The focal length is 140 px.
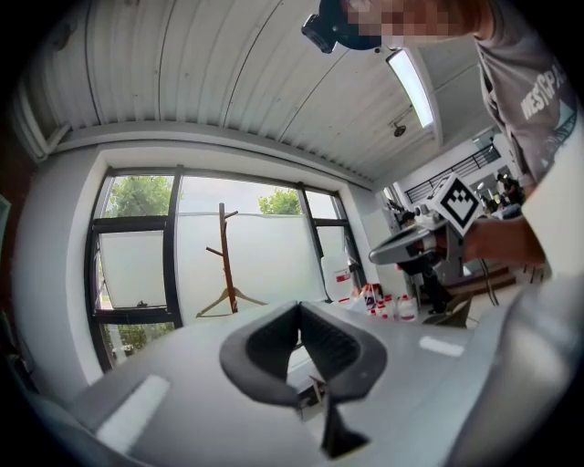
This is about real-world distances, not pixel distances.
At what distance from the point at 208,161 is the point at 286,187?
3.692 ft

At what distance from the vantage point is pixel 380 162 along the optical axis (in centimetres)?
246.3

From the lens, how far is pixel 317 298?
170.7 cm

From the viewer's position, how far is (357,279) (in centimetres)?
229.6

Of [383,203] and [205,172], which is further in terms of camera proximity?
[383,203]

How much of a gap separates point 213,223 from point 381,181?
3639mm

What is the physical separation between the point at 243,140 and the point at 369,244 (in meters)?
2.382

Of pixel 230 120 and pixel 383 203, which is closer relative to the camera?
pixel 230 120

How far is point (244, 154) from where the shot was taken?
142.2 cm

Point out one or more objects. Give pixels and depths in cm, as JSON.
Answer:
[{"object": "stand", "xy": [226, 255], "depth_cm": 68.6}]

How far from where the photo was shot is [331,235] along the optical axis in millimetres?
2268

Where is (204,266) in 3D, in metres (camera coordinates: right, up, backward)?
(-0.874, -0.332, -1.179)

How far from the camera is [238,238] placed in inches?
56.95

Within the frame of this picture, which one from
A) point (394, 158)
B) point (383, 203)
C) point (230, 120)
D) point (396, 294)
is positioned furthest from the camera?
point (383, 203)

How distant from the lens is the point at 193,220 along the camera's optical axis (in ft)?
4.096

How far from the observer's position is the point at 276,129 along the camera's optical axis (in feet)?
4.834

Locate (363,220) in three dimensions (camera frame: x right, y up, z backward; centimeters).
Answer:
(120.0, 21.9, -225.4)

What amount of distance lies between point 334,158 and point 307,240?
153.3 centimetres
